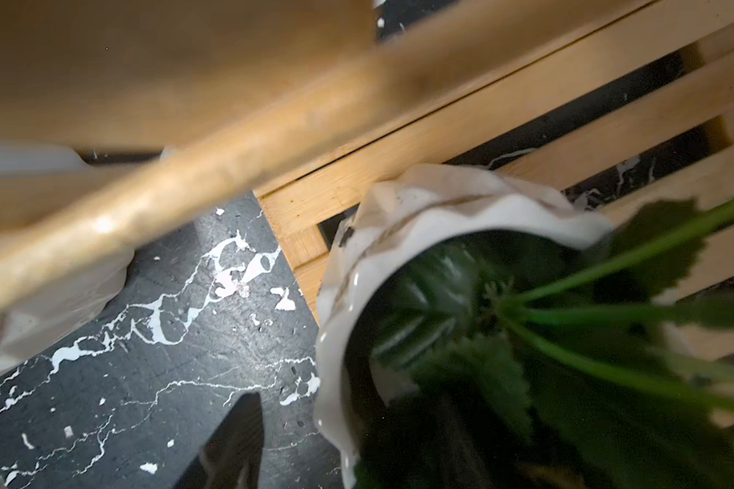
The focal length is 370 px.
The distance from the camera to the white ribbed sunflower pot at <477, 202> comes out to 8 centimeters.
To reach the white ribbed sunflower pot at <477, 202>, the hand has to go right.
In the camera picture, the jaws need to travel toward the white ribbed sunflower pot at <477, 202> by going up.
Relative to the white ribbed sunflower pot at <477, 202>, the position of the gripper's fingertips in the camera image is lower.
